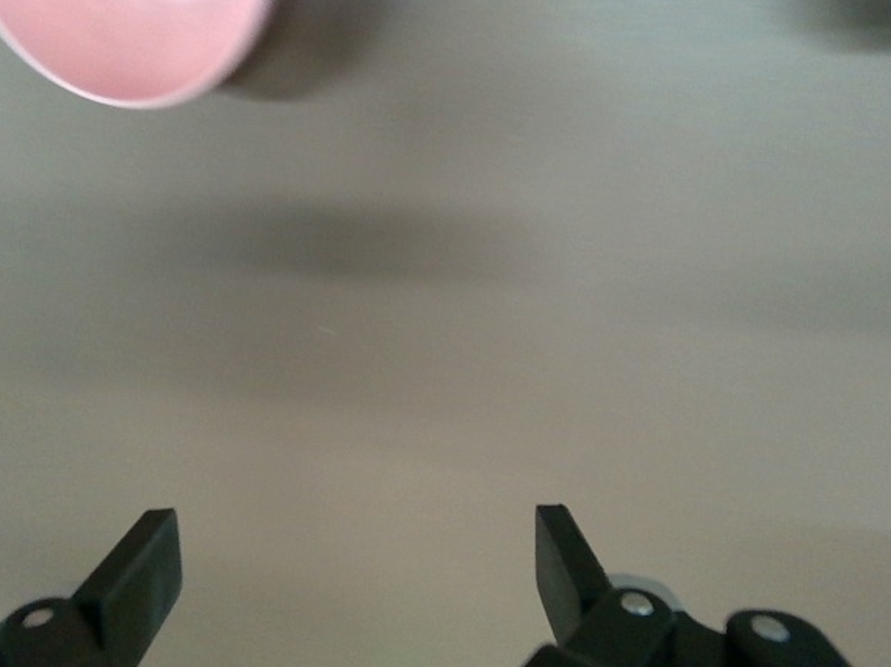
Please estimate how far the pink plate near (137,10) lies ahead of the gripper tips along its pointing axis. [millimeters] 153 mm
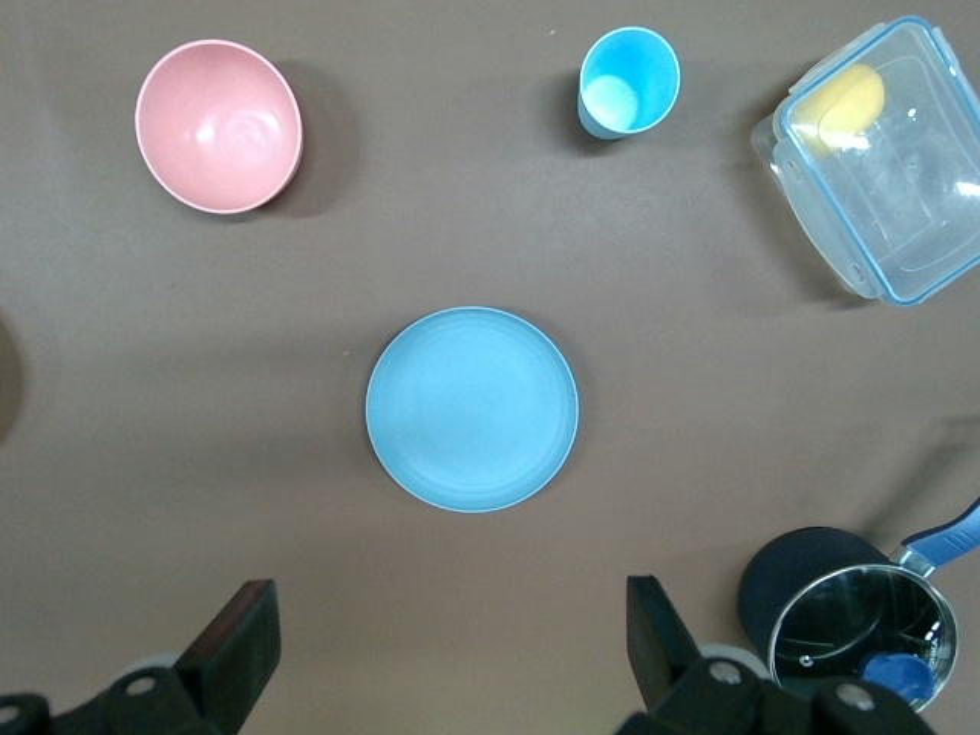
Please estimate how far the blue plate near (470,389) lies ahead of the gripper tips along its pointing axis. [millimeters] 419 mm
